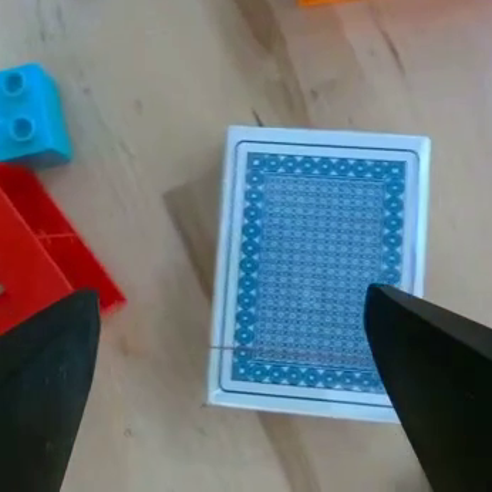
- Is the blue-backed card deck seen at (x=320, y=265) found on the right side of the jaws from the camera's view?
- Yes.
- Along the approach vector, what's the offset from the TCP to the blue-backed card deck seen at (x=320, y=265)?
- About 3.9 centimeters.
